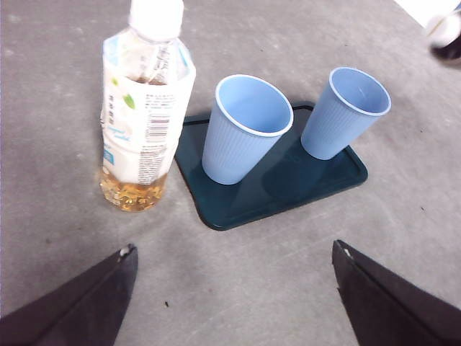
<question>From the camera's view, to catch the blue cup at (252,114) before it topples sideways into the bottle at (149,68), put the support on its left or right side?
a) left
b) right</question>
<answer>a</answer>
<question>First claim: the bottle at (149,68) is not nearer the camera than the blue cup. Second claim: the blue cup is not nearer the camera than the bottle at (149,68). Which is accurate, the first claim or the second claim?
a) the first claim
b) the second claim</question>
<answer>b</answer>
<question>Does the blue cup fail to be farther from the camera than the bottle at (149,68)?
a) yes
b) no</question>
<answer>b</answer>
<question>To help someone find the blue cup, should I tell them to look left of the bottle at (149,68) in the image?
a) no
b) yes</question>
<answer>a</answer>
